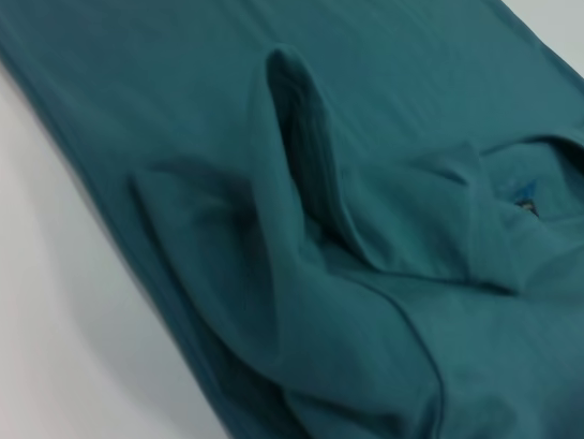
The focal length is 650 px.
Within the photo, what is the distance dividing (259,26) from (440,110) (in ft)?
0.45

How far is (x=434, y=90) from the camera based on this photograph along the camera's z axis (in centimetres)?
46.1

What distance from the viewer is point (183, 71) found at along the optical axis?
0.34 metres

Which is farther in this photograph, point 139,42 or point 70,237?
point 139,42

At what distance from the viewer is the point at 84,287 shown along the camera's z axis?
0.23m

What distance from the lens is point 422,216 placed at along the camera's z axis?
343 mm

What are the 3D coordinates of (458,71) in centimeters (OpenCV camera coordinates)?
(12.6, -11.2, 49.8)

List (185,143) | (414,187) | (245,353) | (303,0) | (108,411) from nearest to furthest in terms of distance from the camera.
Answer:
(108,411) < (245,353) < (185,143) < (414,187) < (303,0)

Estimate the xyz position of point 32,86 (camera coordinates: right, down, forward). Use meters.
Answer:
(-0.109, -0.056, 0.280)

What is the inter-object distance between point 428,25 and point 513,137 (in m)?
0.12

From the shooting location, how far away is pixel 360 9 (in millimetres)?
487

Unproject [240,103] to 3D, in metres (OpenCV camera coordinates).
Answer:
(-0.027, -0.060, 0.341)

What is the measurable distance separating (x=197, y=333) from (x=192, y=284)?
20mm

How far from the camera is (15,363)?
202 mm

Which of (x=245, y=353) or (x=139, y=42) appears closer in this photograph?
(x=245, y=353)

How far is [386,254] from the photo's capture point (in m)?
0.32

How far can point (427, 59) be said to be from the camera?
0.49 meters

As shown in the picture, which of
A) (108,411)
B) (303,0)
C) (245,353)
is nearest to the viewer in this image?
(108,411)

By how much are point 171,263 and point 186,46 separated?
0.482ft

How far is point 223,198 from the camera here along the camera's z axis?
0.28 m

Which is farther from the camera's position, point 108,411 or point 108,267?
point 108,267

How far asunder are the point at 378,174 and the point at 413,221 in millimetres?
34
